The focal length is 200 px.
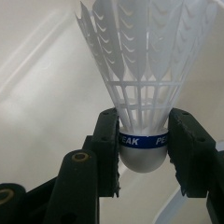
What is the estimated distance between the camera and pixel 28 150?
0.257 m

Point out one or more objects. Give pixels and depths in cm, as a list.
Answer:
- white feather shuttlecock (140, 70): 6.9 cm

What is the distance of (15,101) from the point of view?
26.5cm

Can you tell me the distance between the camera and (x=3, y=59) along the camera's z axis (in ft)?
0.863

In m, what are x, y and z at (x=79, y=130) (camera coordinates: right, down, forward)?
(-0.040, 0.024, 0.254)

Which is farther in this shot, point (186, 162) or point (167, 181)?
point (167, 181)

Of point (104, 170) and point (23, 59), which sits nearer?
point (104, 170)

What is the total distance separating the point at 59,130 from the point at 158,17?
216mm

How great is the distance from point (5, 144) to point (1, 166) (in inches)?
1.04

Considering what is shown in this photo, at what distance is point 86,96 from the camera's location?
0.258m

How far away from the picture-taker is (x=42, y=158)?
0.834 ft

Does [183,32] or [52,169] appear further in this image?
[52,169]

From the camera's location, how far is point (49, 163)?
0.253 meters

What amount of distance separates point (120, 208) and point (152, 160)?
0.582ft

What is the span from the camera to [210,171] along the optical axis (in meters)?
0.072

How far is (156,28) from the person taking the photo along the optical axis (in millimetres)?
64

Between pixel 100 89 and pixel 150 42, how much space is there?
0.636 ft

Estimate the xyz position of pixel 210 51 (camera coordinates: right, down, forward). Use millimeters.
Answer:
(74, -45, 147)
